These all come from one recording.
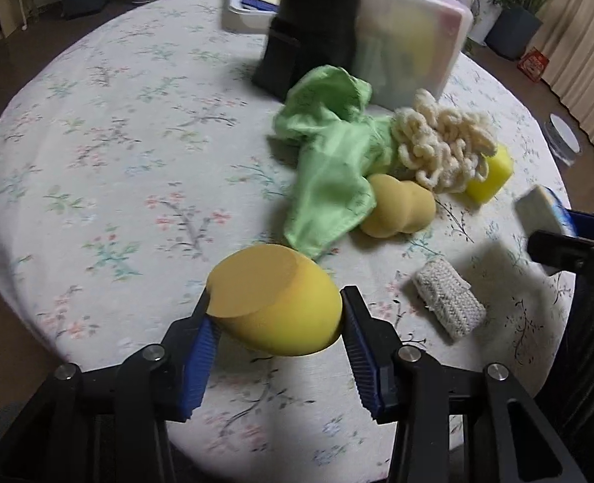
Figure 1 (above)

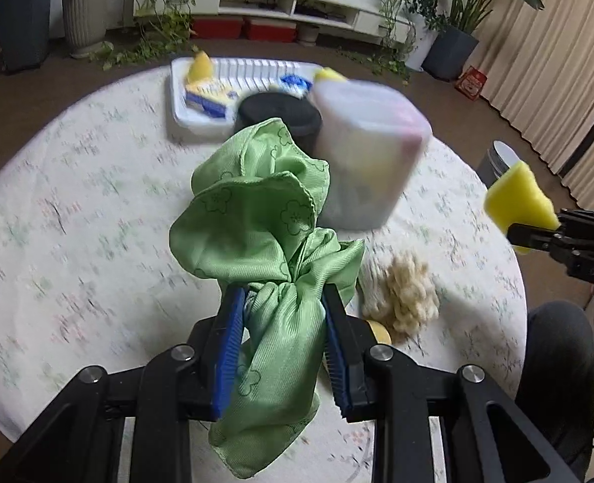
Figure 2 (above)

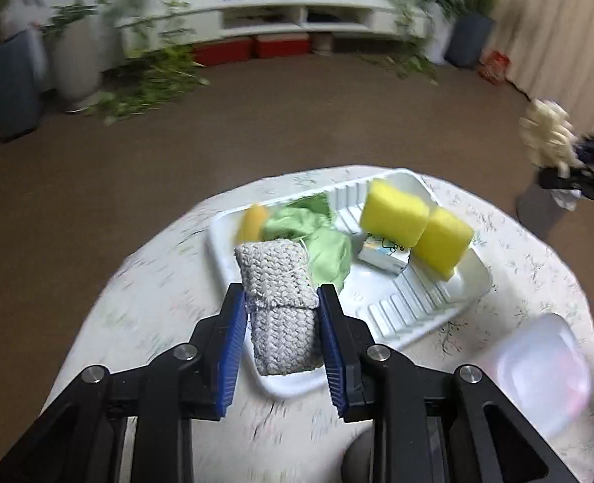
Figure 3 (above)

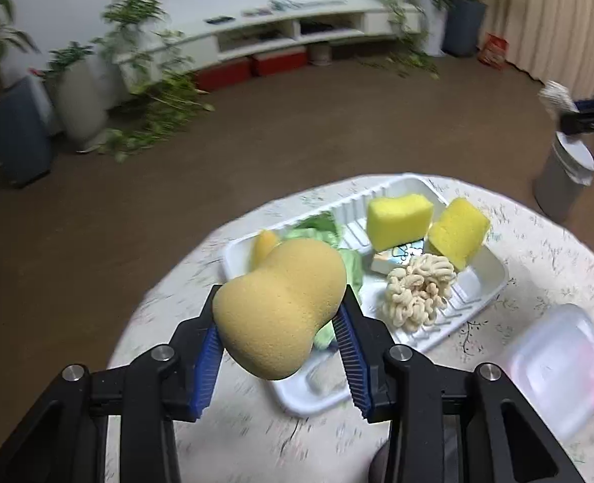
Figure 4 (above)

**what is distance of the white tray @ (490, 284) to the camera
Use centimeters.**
29.8 cm

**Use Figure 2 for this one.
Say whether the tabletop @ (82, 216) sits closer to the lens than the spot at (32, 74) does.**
Yes

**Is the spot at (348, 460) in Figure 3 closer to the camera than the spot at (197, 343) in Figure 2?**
No

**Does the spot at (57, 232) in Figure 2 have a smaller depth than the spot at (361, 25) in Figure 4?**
Yes

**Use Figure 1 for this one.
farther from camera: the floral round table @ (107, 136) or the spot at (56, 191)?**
The floral round table @ (107, 136)

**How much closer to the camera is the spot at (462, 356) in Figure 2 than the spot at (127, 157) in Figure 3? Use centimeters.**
79.2 cm

